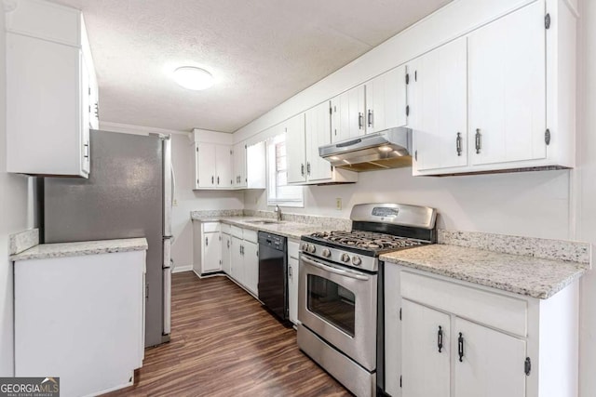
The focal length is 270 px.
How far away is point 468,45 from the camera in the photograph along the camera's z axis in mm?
1603

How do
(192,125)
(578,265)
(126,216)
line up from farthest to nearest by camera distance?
(192,125) → (126,216) → (578,265)

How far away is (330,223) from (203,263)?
2417mm

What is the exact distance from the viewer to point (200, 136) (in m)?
4.74

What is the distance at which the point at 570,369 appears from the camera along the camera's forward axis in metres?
1.33

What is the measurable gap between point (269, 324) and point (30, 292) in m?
1.87

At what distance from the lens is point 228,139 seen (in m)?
5.03

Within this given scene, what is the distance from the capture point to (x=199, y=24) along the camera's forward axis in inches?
75.6

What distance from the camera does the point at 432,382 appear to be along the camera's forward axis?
1.44m

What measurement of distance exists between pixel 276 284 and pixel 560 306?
85.8 inches

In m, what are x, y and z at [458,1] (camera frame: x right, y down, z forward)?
(0.97, -1.20, 1.66)

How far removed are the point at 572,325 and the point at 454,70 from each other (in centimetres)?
150

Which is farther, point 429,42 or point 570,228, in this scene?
point 429,42

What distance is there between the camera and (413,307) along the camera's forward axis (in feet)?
4.99

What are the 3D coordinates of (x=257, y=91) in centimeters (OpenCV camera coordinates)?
(-46, -123, 315)

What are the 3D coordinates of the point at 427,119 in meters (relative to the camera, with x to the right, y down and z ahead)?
(0.86, -0.53, 1.82)

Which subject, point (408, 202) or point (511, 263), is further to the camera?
point (408, 202)

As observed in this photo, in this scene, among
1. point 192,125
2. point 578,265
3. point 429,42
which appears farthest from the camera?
point 192,125

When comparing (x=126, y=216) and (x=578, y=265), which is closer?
(x=578, y=265)

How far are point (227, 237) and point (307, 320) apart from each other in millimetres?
2376

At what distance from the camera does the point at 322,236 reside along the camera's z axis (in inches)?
87.8

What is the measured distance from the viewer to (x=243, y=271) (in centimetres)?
370

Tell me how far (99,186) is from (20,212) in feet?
1.56
